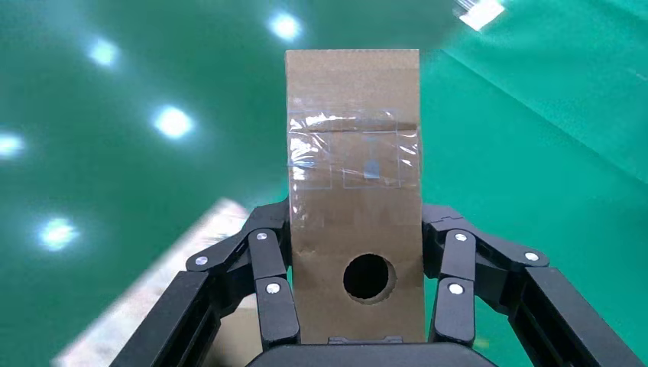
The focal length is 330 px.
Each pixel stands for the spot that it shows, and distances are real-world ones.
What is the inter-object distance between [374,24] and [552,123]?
403 mm

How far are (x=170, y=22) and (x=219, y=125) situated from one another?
0.765ft

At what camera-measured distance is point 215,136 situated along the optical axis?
521 mm

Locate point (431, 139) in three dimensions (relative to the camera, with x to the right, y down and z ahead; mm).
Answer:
(194, -87, 604)

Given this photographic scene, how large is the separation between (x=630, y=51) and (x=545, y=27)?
145 millimetres

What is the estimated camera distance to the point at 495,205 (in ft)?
1.81

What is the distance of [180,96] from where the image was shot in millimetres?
542

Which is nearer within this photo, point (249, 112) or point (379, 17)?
point (249, 112)

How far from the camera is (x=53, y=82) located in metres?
0.52

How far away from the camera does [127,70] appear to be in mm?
545

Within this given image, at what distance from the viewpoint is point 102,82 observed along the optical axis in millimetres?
530

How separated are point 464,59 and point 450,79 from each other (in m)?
0.05

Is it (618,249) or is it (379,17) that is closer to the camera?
(618,249)

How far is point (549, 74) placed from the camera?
0.61 metres

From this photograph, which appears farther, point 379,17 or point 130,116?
point 379,17

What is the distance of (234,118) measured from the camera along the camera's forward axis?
1.747 feet

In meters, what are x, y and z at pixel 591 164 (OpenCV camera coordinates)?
(0.442, -0.038, 0.546)

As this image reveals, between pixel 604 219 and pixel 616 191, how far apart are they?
0.05 metres

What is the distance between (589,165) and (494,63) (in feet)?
0.81

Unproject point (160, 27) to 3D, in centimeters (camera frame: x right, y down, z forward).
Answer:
(-28.9, -28.1, 58.0)

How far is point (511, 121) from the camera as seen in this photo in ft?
1.94
